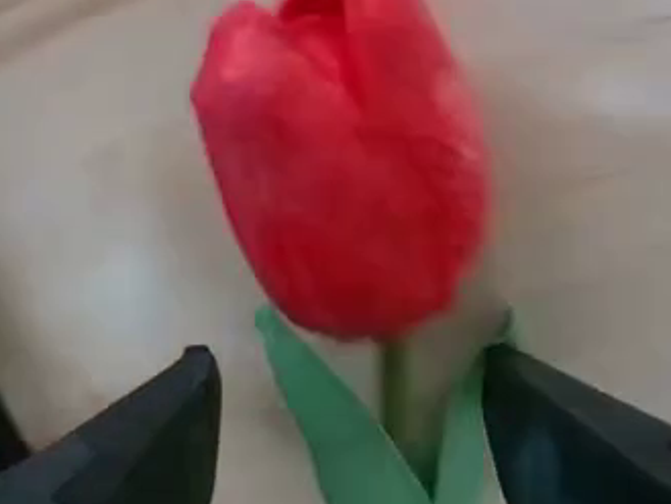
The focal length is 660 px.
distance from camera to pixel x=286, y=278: 3.1 inches
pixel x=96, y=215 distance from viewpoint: 4.7 inches
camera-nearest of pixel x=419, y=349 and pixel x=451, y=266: pixel x=451, y=266
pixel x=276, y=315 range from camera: 4.7 inches
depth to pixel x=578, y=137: 4.1 inches
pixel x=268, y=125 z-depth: 2.8 inches
